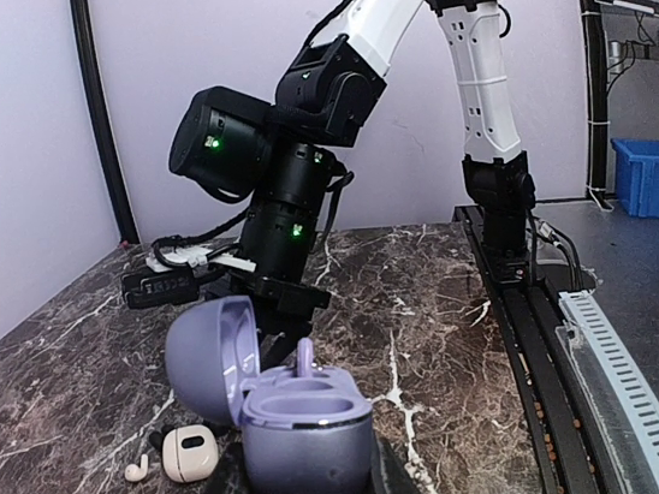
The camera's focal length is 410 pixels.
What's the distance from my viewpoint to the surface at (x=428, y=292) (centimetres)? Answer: roughly 50.1 cm
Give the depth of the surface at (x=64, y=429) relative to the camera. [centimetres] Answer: roughly 32.6 cm
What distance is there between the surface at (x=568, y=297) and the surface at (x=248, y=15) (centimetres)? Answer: roughly 70.0 cm
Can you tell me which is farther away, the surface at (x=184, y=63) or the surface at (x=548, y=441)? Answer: the surface at (x=184, y=63)
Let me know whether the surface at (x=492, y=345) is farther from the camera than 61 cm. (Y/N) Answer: N
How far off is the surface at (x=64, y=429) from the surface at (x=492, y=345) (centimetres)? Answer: roughly 44.1 cm
